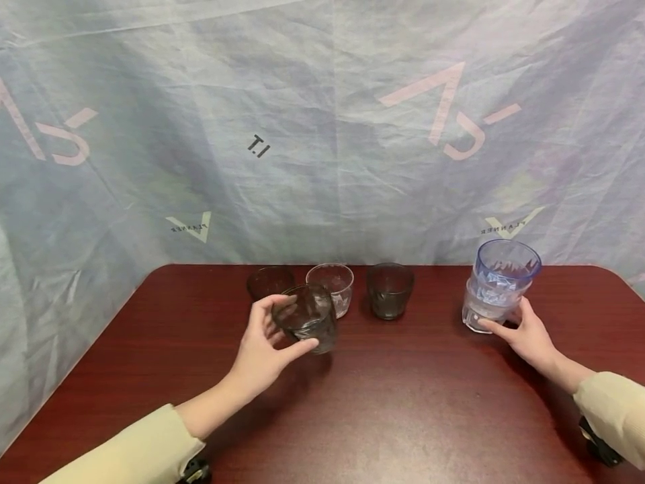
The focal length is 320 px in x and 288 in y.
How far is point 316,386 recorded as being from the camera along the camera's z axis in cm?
48.4

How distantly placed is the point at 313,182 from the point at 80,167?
15.14 inches

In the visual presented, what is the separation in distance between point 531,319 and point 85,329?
2.394 feet

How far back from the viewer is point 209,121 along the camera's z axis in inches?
18.92

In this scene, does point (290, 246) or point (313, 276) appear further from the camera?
point (290, 246)

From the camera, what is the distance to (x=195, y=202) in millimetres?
618

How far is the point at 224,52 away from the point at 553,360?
2.078 ft

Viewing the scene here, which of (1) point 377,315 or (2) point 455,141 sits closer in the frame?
(2) point 455,141

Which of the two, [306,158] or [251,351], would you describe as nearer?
[251,351]

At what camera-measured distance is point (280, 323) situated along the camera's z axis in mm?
437

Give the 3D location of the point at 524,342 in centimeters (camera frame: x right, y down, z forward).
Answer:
(29.7, 16.4, 45.3)

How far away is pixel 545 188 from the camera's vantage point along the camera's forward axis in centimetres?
53.5

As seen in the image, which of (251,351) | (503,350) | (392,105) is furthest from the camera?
(503,350)

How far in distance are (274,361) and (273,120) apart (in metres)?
0.372

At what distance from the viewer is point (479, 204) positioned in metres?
0.568

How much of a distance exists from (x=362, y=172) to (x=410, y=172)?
7.6 centimetres

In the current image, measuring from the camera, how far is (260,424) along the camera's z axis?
442 mm

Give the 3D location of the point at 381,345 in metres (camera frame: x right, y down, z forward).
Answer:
(0.100, 0.195, 0.536)

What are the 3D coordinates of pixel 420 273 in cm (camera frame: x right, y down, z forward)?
(20.9, 7.5, 67.2)

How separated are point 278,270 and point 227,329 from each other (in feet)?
0.573

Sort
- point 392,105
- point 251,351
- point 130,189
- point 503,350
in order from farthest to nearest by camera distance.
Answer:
point 130,189
point 503,350
point 392,105
point 251,351

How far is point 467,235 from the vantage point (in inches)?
24.50

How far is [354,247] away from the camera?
2.158 ft
